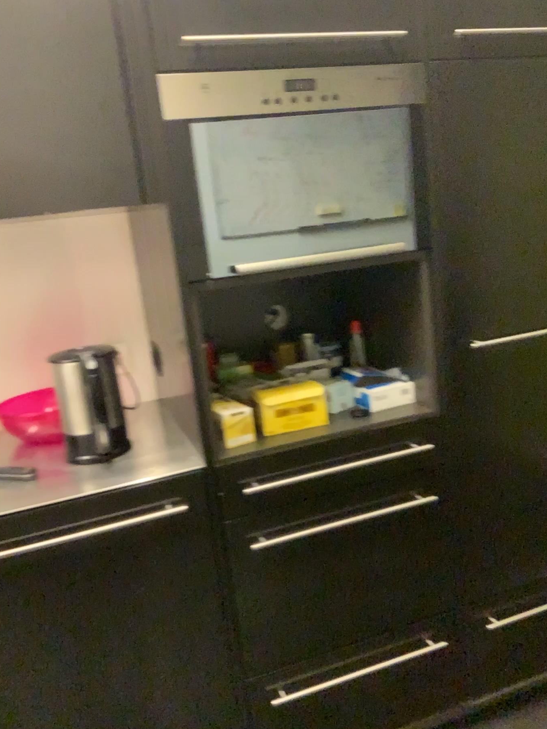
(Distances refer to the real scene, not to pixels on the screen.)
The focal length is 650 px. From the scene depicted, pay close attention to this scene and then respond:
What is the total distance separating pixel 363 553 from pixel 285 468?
0.31 metres

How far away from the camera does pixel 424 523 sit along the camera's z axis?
5.10 feet

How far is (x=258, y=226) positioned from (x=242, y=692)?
1.03 metres

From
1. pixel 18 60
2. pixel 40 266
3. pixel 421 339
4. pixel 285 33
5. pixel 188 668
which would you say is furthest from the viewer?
pixel 40 266

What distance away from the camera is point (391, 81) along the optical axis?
1335 mm

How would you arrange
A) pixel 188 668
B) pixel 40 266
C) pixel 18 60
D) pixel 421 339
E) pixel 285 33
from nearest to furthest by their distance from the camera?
pixel 285 33
pixel 18 60
pixel 188 668
pixel 421 339
pixel 40 266

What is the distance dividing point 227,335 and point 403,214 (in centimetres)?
69

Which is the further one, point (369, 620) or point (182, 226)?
point (369, 620)

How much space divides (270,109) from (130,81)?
35cm

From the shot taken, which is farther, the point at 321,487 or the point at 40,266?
the point at 40,266

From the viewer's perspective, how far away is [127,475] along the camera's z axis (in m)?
1.33

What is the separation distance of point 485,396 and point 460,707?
32.8 inches

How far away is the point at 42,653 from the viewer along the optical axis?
130cm

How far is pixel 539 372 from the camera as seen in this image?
1.51 m

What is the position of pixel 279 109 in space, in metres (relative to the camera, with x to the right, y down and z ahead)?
(0.01, -0.50, 1.26)

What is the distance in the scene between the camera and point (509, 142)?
1424 millimetres

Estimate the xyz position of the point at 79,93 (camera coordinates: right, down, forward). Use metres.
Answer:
(-0.41, -0.57, 1.37)

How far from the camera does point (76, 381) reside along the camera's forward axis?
4.72 feet

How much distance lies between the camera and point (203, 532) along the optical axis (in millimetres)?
1369

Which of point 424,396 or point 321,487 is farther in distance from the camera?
point 424,396

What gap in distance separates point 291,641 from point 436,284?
88cm

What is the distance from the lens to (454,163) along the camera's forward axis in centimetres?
140

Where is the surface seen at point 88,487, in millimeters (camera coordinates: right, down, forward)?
(-368, 244, 1299)
